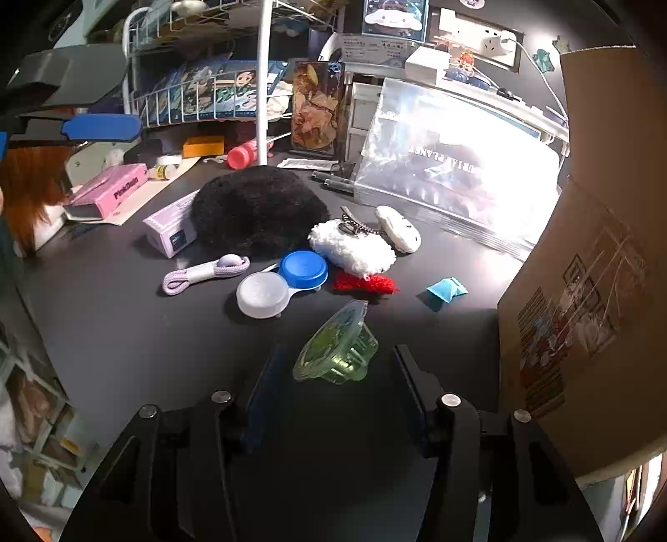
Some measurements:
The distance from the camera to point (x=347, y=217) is 0.180 m.
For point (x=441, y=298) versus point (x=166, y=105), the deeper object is point (x=166, y=105).
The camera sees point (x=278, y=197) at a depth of 0.167 m.
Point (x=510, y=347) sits 0.126 m from the camera.
